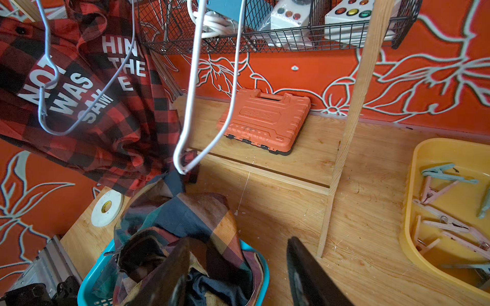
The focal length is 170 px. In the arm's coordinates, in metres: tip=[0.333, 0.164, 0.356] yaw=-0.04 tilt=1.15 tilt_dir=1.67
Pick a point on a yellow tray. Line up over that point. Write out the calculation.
Yellow tray: pixel (409, 239)
Going straight down, the gripper lands at: (289, 282)
Error right in the image ≈ 0.205 m
Error up in the image ≈ 0.050 m
Image right, in the arm's axes = (cos(yaw), sin(yaw)) = (cos(-0.04), sin(-0.04)) = (0.999, -0.040)
Image up, in the arm's axes = (-sin(yaw), cos(yaw)) = (0.040, 0.999)
Move = error right · image right + error up · image up = 0.205 · (0.999, -0.040) + 0.050 · (0.040, 0.999) = (0.207, 0.042) m
Goal = tip + move = (0.333, 0.164) + (0.207, 0.042) = (0.540, 0.206) m
Distance to move = √(0.207² + 0.042²) = 0.211 m
Lined up already (within 0.02 m)? 0.211 ≥ 0.02, so no
